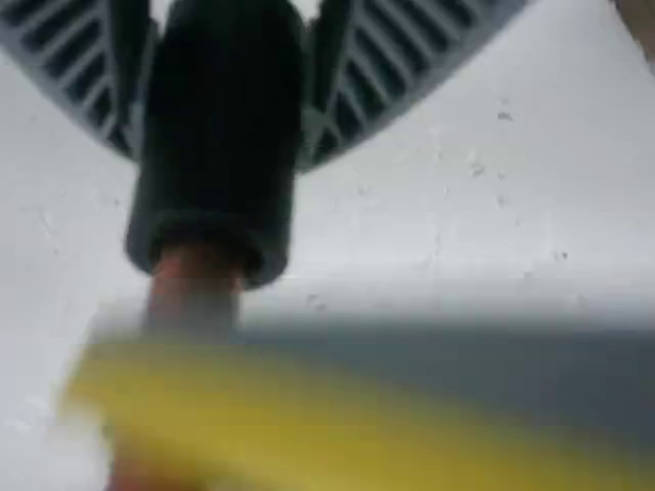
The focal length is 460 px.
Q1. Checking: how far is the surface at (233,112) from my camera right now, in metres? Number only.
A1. 0.099

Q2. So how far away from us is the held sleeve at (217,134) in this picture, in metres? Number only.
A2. 0.096

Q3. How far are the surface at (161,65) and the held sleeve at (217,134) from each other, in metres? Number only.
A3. 0.025

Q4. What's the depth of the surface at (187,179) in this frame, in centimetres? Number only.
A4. 9.3

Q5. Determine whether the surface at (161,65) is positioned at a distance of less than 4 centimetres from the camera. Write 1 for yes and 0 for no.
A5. 0

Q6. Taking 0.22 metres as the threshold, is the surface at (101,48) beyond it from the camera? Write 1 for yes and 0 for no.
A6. 0

